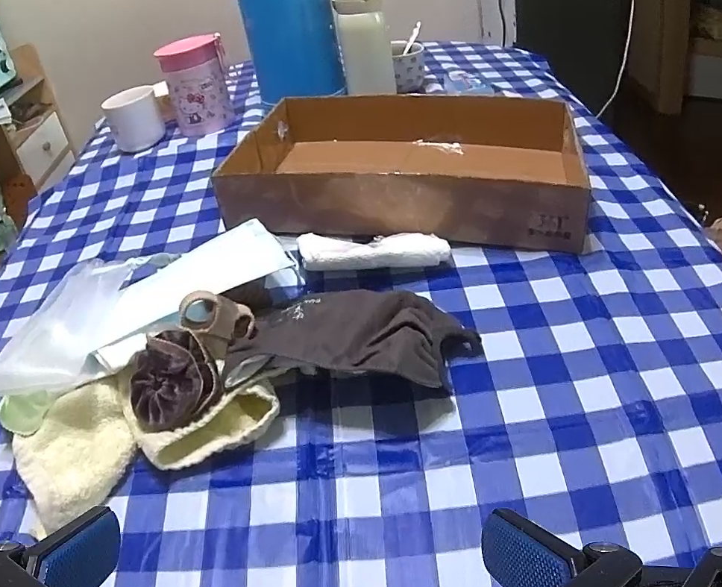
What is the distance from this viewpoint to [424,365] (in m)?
0.33

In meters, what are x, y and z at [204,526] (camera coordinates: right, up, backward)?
(-0.092, -0.137, -0.301)

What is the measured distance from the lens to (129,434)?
1.131 ft

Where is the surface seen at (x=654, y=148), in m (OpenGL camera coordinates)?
(1.333, 0.698, -2.233)

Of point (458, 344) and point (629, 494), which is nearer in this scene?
point (629, 494)

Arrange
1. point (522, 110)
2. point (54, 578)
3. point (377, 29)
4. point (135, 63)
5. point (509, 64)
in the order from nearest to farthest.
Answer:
1. point (54, 578)
2. point (522, 110)
3. point (377, 29)
4. point (509, 64)
5. point (135, 63)

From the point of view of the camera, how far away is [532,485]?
1.002ft

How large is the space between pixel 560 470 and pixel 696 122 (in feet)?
9.52

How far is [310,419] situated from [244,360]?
0.06 m

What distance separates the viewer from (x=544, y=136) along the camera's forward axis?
61.5cm

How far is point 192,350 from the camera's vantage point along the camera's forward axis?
335 mm

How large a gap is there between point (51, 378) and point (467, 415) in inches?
10.95

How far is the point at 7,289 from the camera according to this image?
0.54 metres

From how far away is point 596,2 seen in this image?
105.0 centimetres

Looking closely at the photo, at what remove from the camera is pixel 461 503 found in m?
0.30

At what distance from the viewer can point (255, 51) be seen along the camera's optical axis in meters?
0.73

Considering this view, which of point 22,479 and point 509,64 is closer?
point 22,479

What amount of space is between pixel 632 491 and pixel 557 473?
0.165 feet

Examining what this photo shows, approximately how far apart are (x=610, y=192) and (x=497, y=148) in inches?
5.82

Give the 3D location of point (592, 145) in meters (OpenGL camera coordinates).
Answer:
(0.289, 0.191, -0.639)

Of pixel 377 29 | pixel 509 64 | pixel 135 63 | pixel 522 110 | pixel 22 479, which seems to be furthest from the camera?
pixel 135 63

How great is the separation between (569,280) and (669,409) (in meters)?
0.14

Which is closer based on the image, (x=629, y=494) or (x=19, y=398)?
(x=629, y=494)
